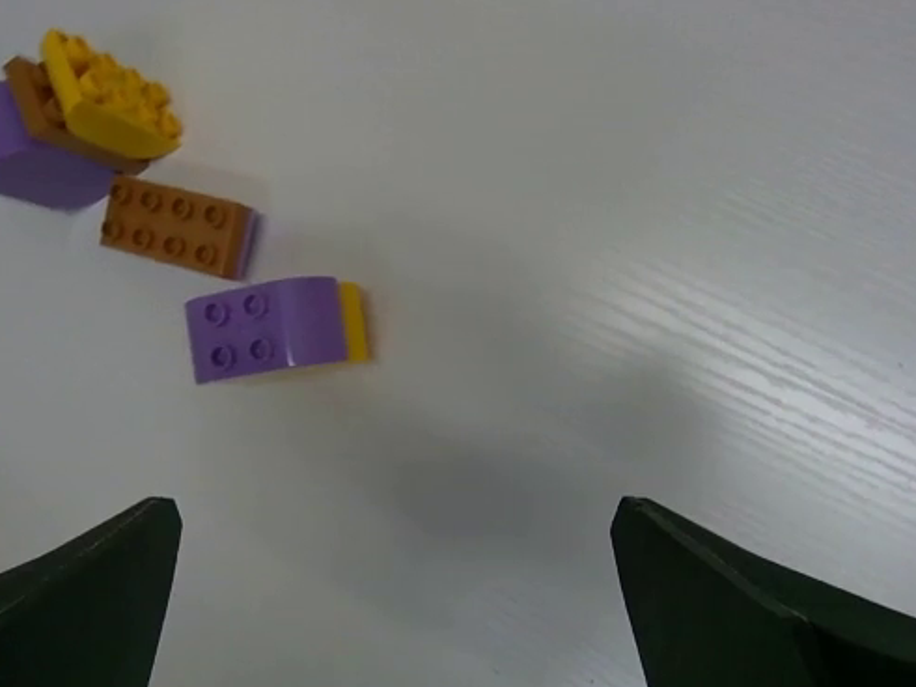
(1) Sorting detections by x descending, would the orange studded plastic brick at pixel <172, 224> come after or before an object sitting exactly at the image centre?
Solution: after
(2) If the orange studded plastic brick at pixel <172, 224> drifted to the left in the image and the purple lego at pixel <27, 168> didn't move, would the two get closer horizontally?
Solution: yes
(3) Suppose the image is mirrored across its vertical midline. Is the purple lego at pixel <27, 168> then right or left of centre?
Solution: right
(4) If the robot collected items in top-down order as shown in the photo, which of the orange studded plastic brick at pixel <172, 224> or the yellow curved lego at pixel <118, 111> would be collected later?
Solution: the orange studded plastic brick
